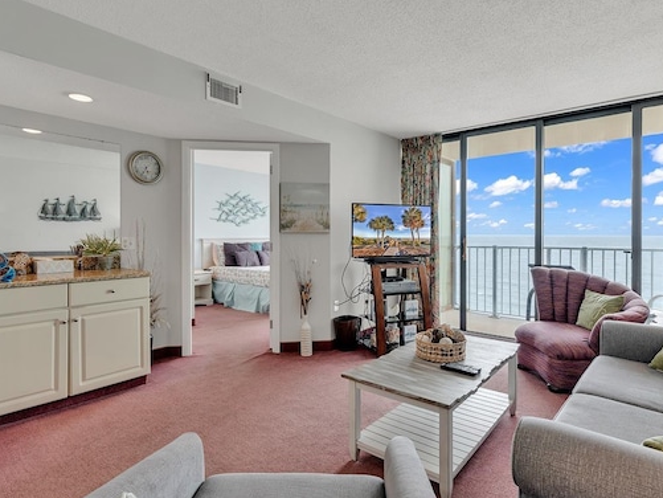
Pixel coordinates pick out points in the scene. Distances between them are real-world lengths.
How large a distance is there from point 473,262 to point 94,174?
449 centimetres

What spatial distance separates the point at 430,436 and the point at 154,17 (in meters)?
2.80

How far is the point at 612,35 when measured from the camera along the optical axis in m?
2.19

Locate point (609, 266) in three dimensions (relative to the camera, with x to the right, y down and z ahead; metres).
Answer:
(3.35, 0.21, 4.38)

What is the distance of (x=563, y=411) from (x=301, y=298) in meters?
2.60

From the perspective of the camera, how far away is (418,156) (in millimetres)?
4629

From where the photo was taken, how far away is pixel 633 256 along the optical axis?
11.0ft

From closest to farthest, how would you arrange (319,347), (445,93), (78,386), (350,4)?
1. (350,4)
2. (78,386)
3. (445,93)
4. (319,347)

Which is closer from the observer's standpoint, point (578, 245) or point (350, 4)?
point (350, 4)

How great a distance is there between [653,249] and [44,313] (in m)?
5.23

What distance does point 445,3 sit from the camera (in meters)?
1.94

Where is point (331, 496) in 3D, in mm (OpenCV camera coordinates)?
(2, 733, 1120)

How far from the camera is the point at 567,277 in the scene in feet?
11.0

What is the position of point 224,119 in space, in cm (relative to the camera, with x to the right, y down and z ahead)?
(-86, -104, 302)

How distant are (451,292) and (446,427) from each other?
3.48 m

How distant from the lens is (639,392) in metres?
1.76

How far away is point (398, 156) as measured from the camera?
4.80 meters

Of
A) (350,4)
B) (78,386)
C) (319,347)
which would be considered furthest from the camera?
(319,347)

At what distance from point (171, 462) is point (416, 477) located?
68cm

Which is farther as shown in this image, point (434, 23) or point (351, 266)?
point (351, 266)

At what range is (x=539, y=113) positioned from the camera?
367cm

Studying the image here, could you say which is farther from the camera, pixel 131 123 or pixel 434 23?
pixel 131 123

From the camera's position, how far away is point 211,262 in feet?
22.2
